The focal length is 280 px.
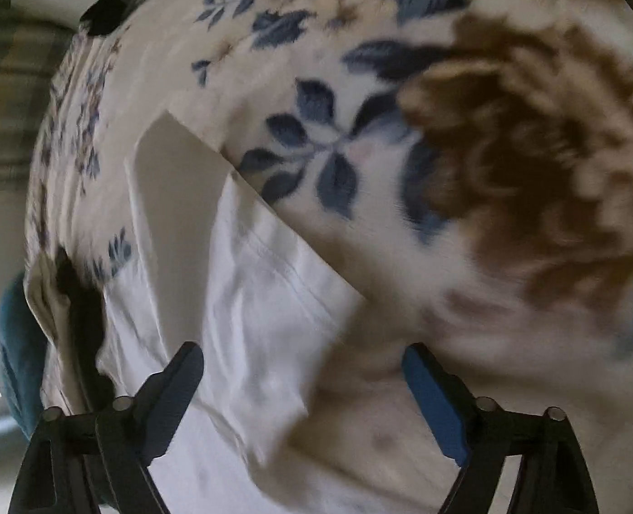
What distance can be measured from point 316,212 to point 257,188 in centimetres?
3.8

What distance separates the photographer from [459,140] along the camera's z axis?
9.8cm

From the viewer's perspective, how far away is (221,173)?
152 mm

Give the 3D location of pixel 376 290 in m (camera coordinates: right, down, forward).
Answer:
(0.026, 0.014, 0.119)

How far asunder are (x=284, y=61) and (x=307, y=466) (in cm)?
24.5

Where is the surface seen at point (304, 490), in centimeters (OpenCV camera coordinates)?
(-0.7, 15.6, 14.0)

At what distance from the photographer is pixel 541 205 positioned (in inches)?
3.25

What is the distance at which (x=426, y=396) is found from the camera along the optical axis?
0.286ft

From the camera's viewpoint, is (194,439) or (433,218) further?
(194,439)

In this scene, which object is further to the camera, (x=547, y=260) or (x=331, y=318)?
(x=331, y=318)

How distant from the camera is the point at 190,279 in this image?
0.160m

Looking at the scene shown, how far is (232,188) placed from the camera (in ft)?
0.479

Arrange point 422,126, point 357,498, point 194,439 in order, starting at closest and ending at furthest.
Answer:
1. point 422,126
2. point 357,498
3. point 194,439

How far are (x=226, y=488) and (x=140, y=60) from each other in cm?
45.6

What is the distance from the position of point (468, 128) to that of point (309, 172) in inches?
3.03

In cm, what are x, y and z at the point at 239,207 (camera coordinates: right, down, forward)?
(-4.0, -2.6, 14.2)

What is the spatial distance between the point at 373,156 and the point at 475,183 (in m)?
0.046

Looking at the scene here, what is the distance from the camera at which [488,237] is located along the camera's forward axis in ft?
0.321

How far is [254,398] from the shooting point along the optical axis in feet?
0.481

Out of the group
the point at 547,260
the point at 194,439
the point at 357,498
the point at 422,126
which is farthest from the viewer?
the point at 194,439

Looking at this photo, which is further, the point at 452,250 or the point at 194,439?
the point at 194,439

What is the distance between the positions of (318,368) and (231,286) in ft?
0.210

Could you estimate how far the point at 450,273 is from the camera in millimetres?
103
